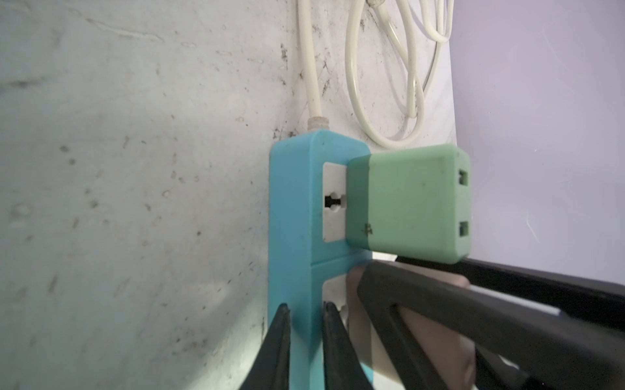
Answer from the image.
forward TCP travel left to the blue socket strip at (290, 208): 2.6 centimetres
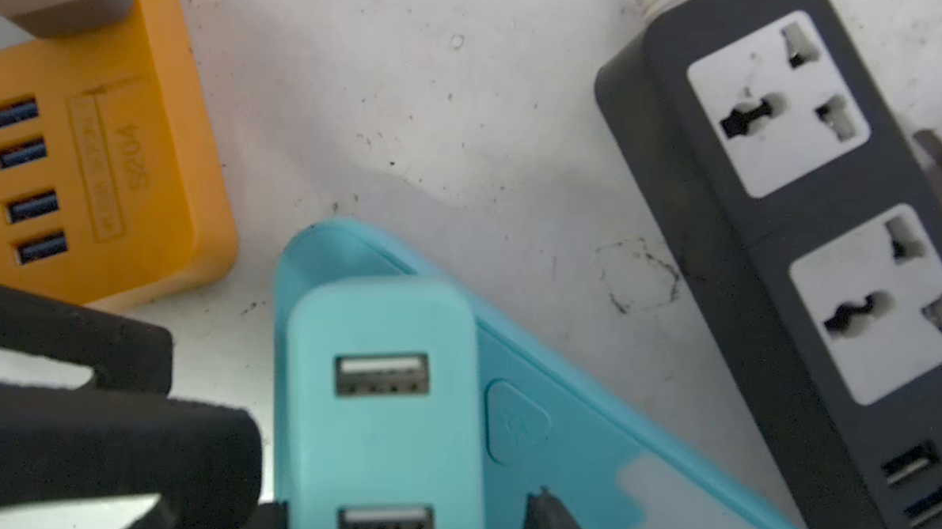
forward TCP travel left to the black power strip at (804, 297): 4.1 centimetres
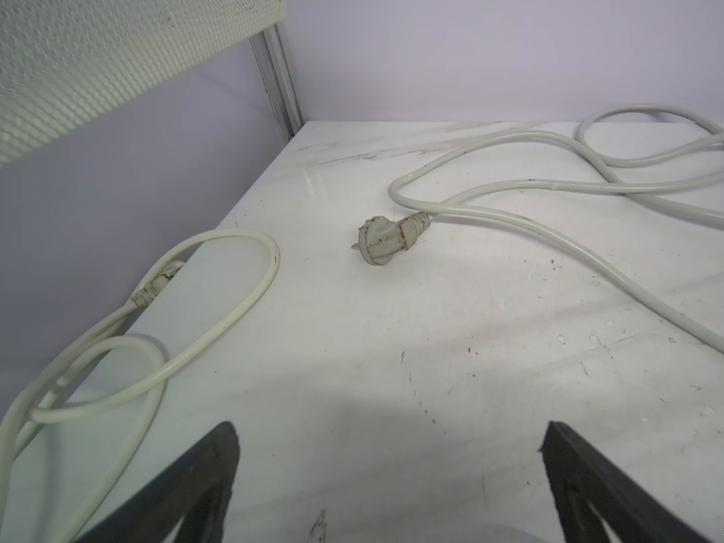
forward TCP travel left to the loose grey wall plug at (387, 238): 14.2 centimetres
